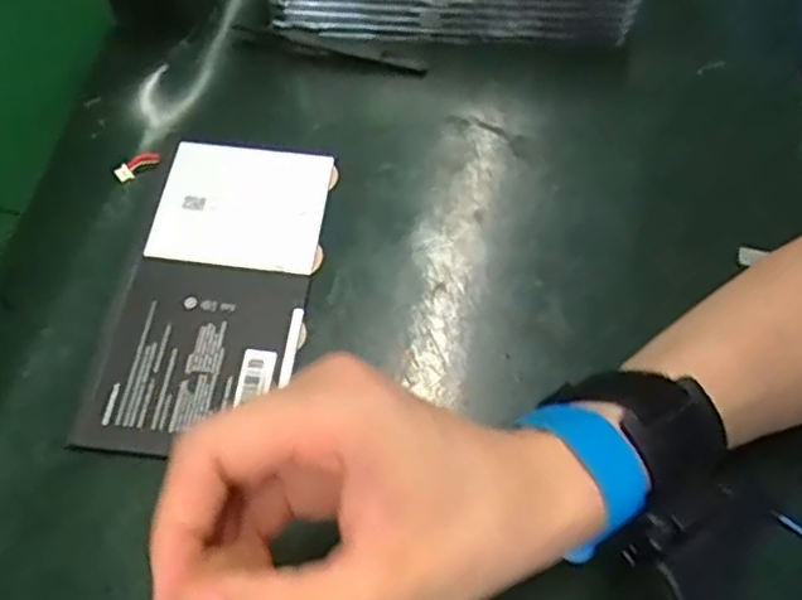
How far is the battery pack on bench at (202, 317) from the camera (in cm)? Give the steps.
Edge pixels: (269, 148), (160, 457)
Actual size ≈ 15.8 cm
Apparent size = √((269 − 160)² + (457 − 148)²) = 328 px
Focal length ≈ 790 px
Distance from the camera = focal length × actual size ÷ apparent size = 790 × 15.8 ÷ 328 = 38.1 cm
